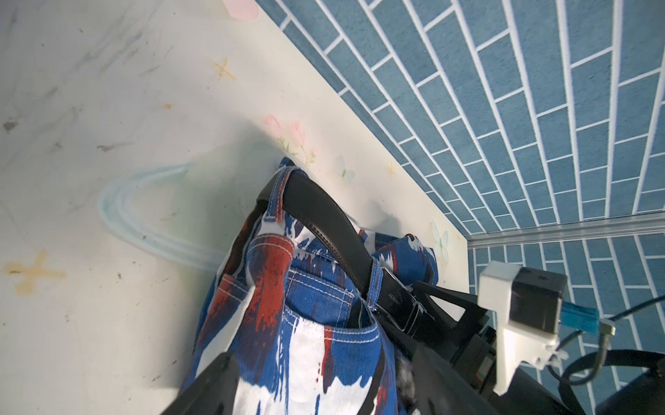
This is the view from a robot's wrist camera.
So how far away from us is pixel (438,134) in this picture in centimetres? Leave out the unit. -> 42.2
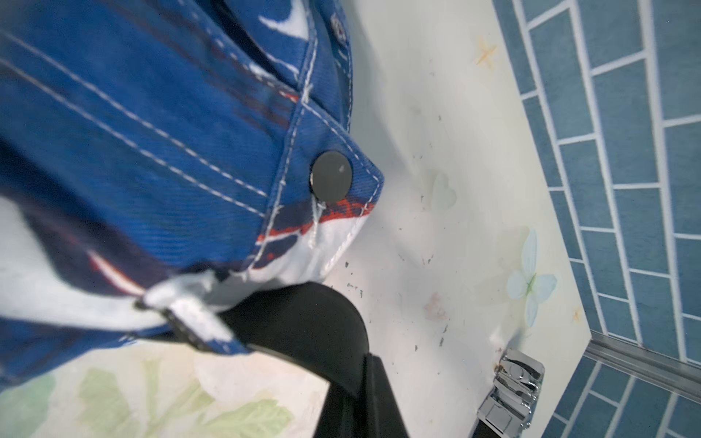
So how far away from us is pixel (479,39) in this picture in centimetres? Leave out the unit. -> 25.3
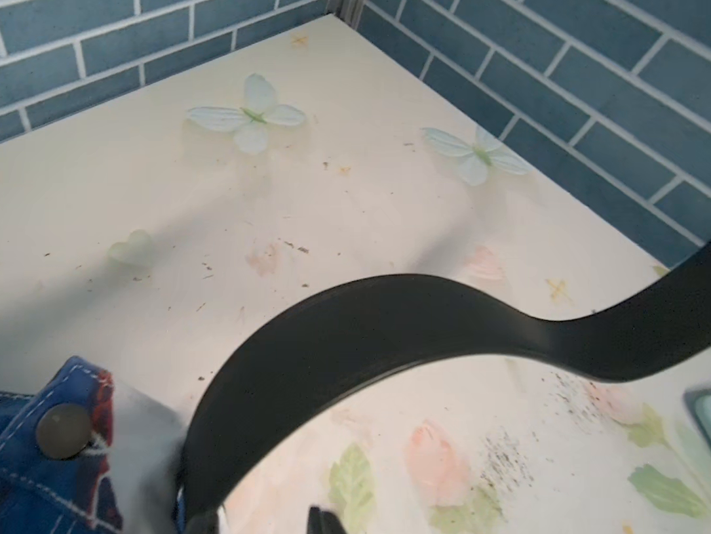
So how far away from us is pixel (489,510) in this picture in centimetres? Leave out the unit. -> 30.0
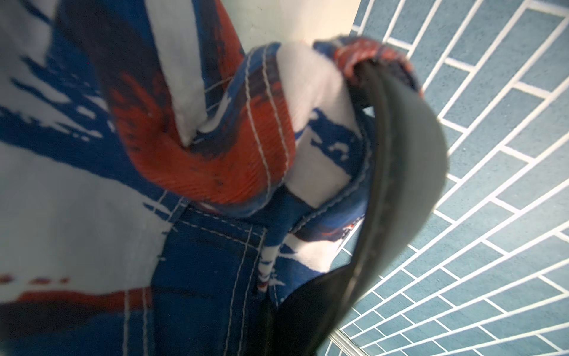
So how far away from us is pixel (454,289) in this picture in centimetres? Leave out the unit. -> 38.9
